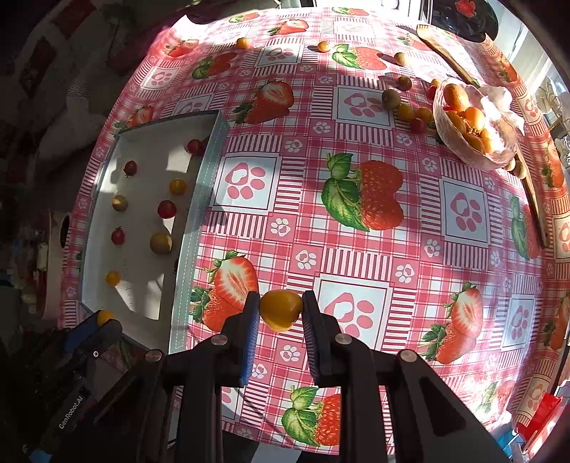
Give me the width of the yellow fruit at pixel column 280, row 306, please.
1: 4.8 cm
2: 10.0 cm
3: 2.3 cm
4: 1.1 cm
3

